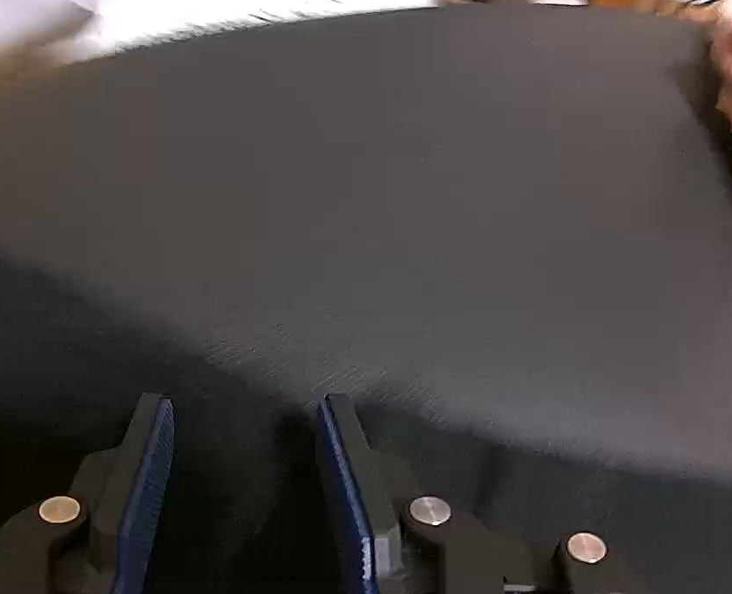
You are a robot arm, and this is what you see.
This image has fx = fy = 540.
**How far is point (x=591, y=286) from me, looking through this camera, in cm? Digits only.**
19.4

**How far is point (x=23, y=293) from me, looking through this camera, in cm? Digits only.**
15.3

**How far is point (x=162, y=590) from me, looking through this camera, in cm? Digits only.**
11.2

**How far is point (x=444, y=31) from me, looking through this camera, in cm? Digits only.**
27.4

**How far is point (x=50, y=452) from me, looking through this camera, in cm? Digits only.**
12.5

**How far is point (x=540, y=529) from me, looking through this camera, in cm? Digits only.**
13.8

